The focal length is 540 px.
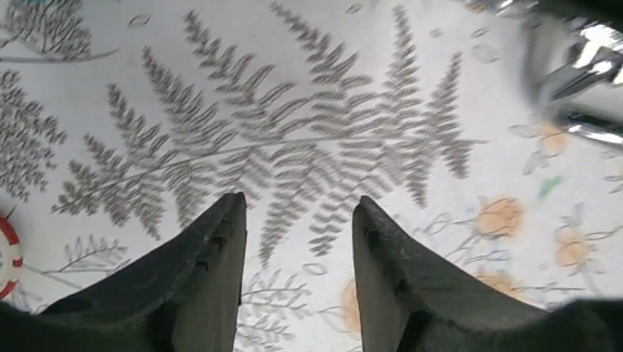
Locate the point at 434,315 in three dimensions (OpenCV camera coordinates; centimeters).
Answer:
(1.5, 1.7, 6.8)

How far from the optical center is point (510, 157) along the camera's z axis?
212 millimetres

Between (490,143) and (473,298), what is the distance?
0.142m

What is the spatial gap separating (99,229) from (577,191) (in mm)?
190

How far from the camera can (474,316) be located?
0.226ft

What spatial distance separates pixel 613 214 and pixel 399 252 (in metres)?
0.167

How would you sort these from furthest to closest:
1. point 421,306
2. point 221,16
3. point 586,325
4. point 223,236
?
1. point 221,16
2. point 223,236
3. point 421,306
4. point 586,325

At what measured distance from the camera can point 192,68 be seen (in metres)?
0.186

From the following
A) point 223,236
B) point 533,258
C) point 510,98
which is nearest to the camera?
point 223,236

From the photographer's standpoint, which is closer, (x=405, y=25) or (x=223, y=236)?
(x=223, y=236)

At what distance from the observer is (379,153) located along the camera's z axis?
206mm

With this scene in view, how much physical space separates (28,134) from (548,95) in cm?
18.5

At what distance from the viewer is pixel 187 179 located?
0.661 feet

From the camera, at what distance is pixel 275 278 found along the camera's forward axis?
0.222 meters

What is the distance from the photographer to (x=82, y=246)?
0.207 m

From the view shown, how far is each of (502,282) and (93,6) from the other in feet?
0.635

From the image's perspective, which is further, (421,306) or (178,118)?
(178,118)

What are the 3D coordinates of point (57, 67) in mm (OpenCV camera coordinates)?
(-87, -37, 181)

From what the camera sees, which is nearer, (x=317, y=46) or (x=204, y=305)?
(x=204, y=305)

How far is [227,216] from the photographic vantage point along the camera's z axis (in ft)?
0.402

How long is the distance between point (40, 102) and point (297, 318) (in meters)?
0.131

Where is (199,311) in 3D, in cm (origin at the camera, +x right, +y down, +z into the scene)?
(-1.8, 2.1, 8.7)

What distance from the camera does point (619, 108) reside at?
20.9 centimetres
